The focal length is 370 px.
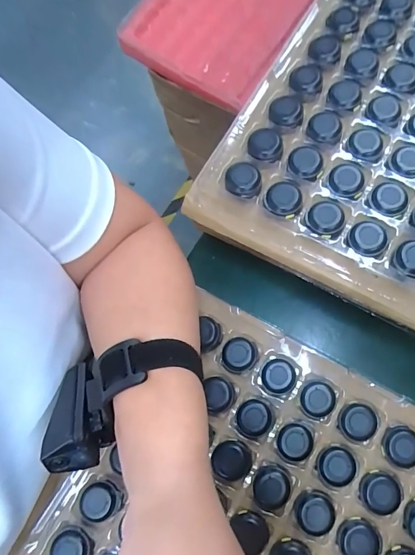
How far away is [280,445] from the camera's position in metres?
0.27

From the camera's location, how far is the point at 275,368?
0.29 m

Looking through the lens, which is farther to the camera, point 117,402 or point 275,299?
point 275,299

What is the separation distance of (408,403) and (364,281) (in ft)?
0.35

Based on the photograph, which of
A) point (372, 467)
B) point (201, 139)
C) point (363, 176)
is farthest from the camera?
point (201, 139)

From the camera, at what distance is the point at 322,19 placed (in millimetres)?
343

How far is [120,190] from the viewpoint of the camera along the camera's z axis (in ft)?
1.00

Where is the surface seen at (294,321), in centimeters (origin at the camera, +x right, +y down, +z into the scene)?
(8.0, 4.0, 31.6)

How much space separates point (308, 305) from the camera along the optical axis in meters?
0.32

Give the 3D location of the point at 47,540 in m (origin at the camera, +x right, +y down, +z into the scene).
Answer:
(-0.116, 0.197, 0.285)

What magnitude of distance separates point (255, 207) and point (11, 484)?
257 mm

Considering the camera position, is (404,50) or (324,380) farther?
(404,50)

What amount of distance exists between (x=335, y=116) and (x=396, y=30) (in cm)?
11.0

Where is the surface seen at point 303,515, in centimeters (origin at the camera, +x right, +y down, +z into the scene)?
(7.3, 17.6, 25.2)

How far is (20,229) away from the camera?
0.24 metres

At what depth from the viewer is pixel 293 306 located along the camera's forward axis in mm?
322

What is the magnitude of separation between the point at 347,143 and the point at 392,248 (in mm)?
98

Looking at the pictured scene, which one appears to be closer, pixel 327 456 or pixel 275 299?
pixel 327 456

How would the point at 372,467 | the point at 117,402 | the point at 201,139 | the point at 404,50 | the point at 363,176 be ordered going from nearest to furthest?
the point at 117,402 < the point at 372,467 < the point at 363,176 < the point at 404,50 < the point at 201,139

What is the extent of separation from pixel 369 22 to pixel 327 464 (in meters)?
0.38

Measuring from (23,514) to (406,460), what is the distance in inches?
11.20

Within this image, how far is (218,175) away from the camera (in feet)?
1.00

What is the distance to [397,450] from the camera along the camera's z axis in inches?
9.87
